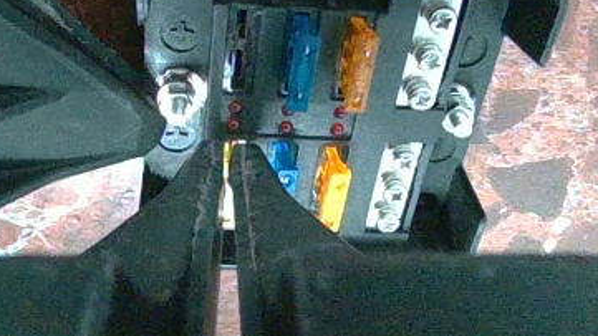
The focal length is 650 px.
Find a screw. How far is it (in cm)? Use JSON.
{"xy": [418, 90], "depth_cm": 14.6}
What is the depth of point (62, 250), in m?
0.206
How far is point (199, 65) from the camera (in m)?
0.151
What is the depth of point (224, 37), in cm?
14.0
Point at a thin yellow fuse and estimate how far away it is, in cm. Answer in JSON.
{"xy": [363, 40], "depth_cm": 13.4}
